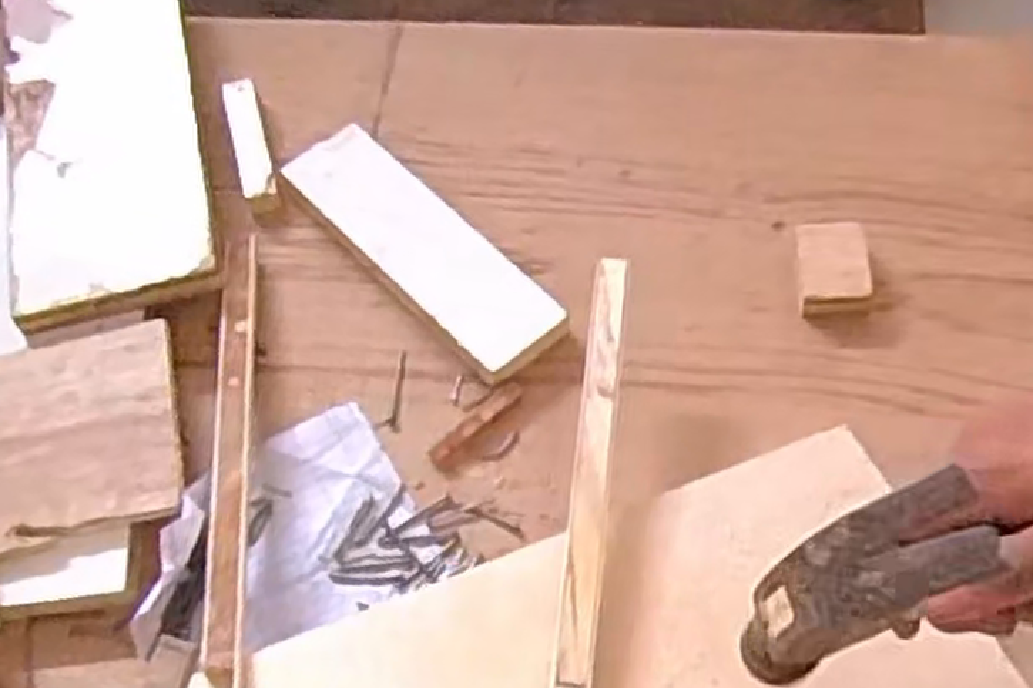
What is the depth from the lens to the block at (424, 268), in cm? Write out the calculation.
Edges: (314, 144), (537, 355)
Physical size parallel to the image plane ≈ 18.5 cm
Size in pixels = √((537 − 314)² + (355 − 144)²) = 307 px
Focal length ≈ 1140 px
Depth = focal length × physical size / size in pixels = 1140 × 18.5 / 307 = 68.7 cm
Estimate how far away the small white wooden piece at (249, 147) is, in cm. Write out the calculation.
Edges: (236, 80), (262, 200)
Physical size parallel to the image plane ≈ 8.0 cm
Size in pixels = √((262 − 236)² + (200 − 80)²) = 123 px
Depth = focal length × physical size / size in pixels = 1140 × 8.0 / 123 = 74.1 cm
